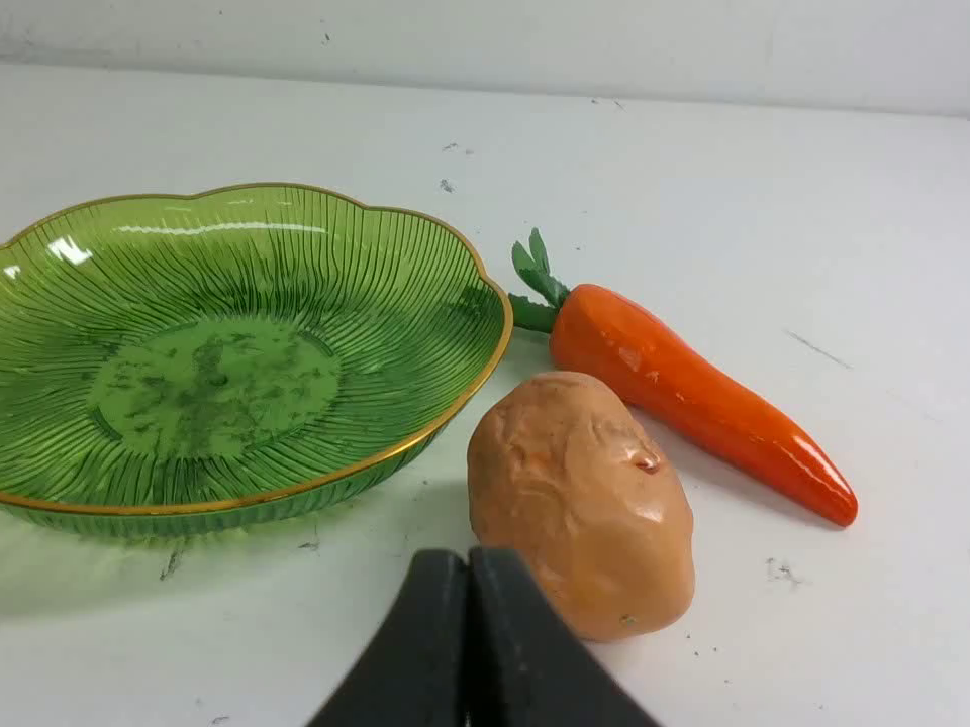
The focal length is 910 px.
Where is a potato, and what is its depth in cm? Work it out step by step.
Position in the image: (572, 478)
Edge pixels: (496, 404), (672, 621)
Apparent size = √((672 - 496)² + (621 - 404)²) = 279 px
True size ≈ 8.9 cm
Distance = focal length · true size / apparent size = 910 · 8.9 / 279 = 29.0 cm
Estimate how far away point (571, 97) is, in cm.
76.8
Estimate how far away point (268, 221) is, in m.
0.477
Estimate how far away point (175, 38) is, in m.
0.786
